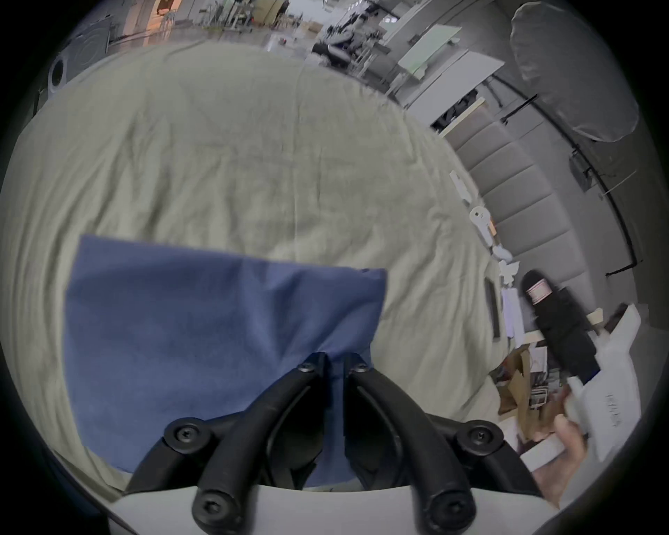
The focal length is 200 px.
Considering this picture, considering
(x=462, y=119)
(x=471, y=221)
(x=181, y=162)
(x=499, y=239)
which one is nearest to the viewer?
(x=181, y=162)

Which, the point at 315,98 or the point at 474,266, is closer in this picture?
the point at 315,98

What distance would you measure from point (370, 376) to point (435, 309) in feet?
0.74

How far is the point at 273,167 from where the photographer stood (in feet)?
0.69

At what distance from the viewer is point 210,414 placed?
0.09 metres

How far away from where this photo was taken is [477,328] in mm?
320

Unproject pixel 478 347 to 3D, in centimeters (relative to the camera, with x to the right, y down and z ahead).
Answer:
(28.3, 15.6, 30.4)

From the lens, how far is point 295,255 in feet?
0.60

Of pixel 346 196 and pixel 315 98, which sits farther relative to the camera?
pixel 315 98

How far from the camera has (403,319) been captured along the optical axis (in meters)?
0.23

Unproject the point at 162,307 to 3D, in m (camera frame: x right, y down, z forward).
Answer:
(-0.115, 0.026, 0.098)

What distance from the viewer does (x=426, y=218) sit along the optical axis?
13.70 inches

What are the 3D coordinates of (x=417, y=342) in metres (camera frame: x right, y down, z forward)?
(0.104, 0.093, 0.225)

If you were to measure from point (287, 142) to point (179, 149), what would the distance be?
0.14 metres

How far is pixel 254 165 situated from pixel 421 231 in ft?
0.90

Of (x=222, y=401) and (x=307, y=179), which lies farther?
(x=307, y=179)

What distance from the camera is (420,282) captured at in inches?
10.51

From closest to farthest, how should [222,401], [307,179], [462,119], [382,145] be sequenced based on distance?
[222,401] < [307,179] < [382,145] < [462,119]

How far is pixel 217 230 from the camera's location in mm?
153

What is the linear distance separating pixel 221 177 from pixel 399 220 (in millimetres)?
253

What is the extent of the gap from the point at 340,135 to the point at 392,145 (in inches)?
6.94

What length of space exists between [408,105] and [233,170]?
12.299ft

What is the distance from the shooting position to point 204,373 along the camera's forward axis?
0.10 metres
